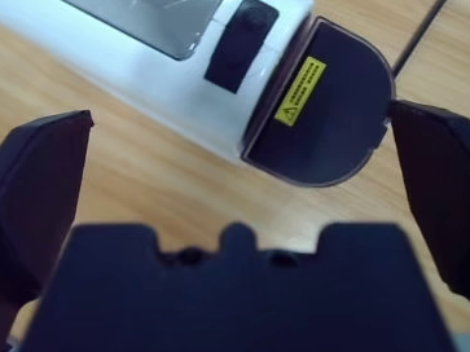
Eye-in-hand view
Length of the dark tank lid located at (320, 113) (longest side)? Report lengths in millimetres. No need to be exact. 101
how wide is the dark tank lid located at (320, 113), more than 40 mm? yes
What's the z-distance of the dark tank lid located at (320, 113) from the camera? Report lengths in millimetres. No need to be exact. 241
